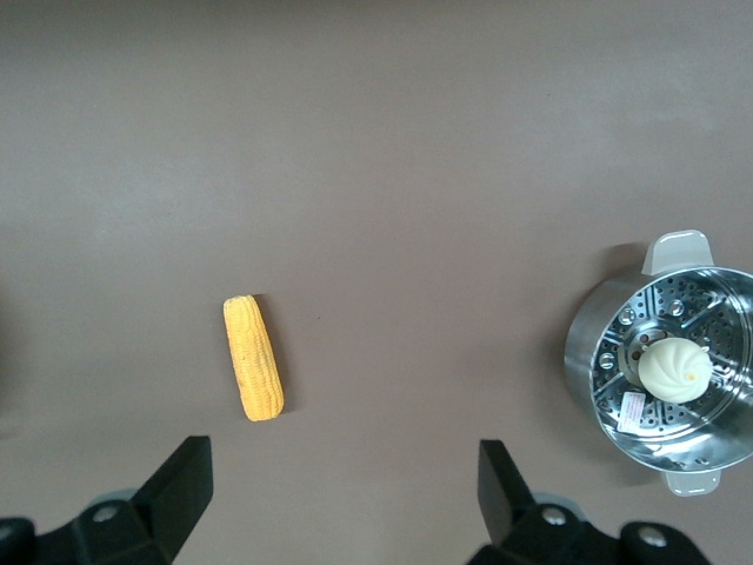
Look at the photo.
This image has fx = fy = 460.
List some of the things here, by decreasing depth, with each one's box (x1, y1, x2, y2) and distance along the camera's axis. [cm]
1. metal steamer pot: [565, 231, 753, 496], 55.7 cm
2. yellow corn cob: [224, 295, 284, 421], 53.9 cm

